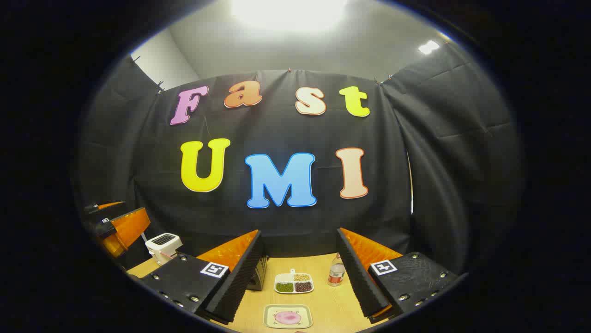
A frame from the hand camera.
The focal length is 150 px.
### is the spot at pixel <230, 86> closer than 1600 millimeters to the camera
Yes

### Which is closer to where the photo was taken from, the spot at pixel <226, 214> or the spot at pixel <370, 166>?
spot at pixel <226, 214>

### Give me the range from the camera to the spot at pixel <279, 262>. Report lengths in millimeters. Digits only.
633

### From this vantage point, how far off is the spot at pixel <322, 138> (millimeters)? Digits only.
772

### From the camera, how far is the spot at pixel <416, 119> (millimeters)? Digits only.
636

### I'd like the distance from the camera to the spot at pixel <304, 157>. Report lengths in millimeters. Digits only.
748

